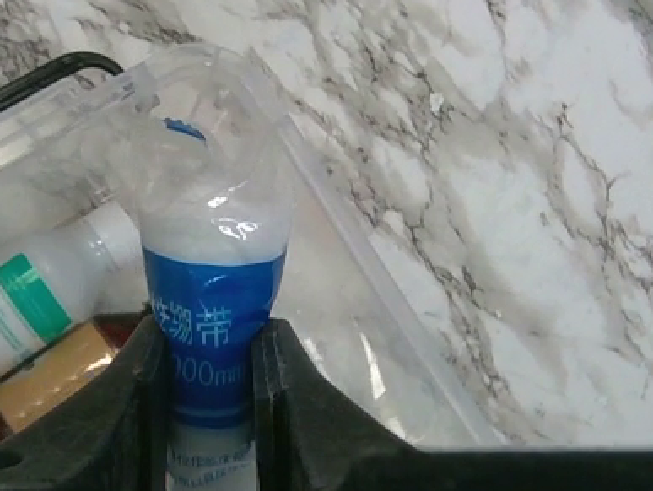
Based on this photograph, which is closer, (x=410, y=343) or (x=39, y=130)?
(x=39, y=130)

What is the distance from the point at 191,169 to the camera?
129 millimetres

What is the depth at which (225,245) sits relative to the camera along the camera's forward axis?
123mm

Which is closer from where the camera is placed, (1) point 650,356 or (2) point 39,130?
(2) point 39,130

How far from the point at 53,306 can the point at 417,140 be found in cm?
21.2

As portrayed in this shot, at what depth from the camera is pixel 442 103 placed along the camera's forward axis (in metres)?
0.379

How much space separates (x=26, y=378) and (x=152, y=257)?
6.45 inches

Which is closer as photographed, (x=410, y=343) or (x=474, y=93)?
(x=410, y=343)

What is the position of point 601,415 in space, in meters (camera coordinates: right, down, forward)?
(0.152, 0.095, 0.388)

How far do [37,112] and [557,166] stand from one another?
29.8 cm

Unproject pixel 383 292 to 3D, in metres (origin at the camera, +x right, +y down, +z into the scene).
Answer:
(0.029, 0.025, 0.352)

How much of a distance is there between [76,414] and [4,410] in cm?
19.0

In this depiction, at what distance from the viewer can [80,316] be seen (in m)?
0.265

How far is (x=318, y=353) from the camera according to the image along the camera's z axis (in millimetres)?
336

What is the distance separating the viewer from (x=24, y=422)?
24.5 centimetres

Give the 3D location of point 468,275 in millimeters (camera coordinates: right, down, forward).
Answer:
(75, 16, 371)

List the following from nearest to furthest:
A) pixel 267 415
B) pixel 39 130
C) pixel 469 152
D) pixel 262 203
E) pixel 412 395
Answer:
1. pixel 267 415
2. pixel 262 203
3. pixel 39 130
4. pixel 412 395
5. pixel 469 152

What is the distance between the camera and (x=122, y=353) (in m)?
0.115

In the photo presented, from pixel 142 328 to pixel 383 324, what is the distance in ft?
0.757

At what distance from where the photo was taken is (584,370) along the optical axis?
388 millimetres

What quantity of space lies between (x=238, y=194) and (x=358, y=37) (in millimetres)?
260

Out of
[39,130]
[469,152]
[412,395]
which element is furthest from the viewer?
[469,152]

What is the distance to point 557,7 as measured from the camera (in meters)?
0.415
